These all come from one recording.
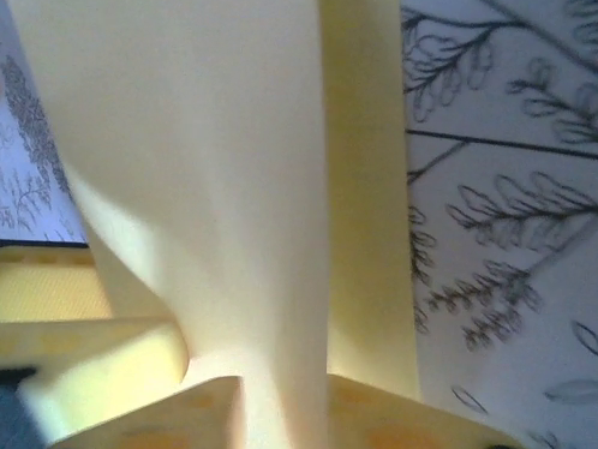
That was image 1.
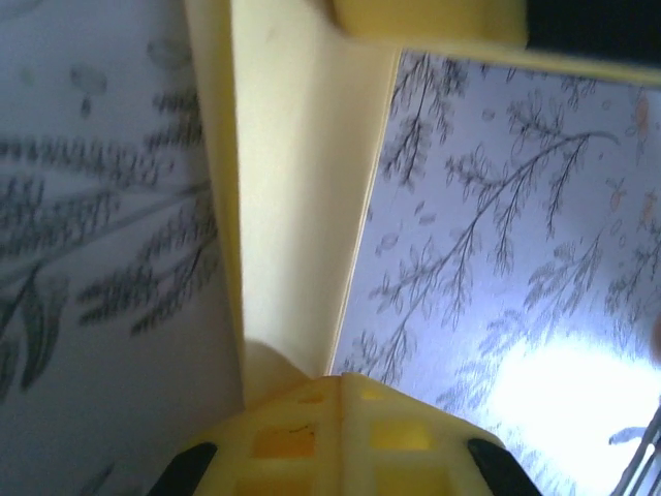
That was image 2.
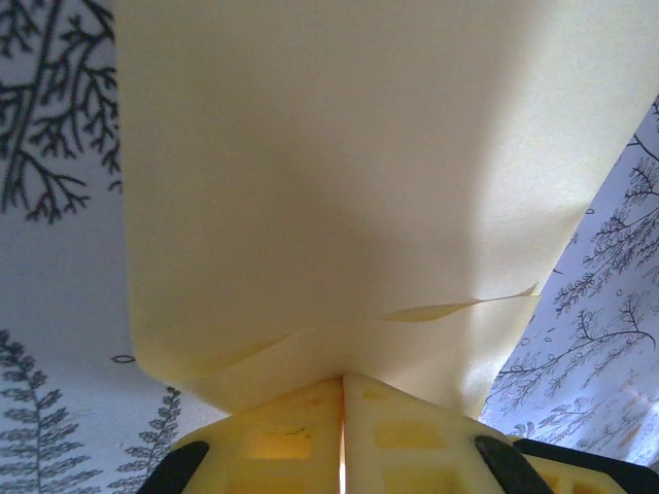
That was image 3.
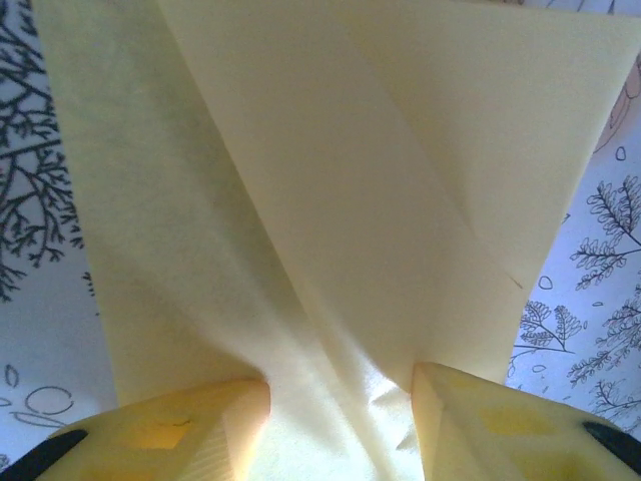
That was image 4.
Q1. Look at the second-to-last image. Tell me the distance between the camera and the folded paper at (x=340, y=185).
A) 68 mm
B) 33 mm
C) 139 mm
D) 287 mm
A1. A

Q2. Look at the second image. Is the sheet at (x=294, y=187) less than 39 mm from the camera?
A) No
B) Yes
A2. A

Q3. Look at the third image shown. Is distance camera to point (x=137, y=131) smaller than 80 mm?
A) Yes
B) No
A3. A

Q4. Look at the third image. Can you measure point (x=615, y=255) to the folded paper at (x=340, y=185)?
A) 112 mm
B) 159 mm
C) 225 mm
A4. A

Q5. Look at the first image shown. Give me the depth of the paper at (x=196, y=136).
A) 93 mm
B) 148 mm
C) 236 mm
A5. A

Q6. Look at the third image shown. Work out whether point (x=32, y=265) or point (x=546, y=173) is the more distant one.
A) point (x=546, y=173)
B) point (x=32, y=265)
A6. A

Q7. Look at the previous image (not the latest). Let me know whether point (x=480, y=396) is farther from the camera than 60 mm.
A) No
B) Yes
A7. B

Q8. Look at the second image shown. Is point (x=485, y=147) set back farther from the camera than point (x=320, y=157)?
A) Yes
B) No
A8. A

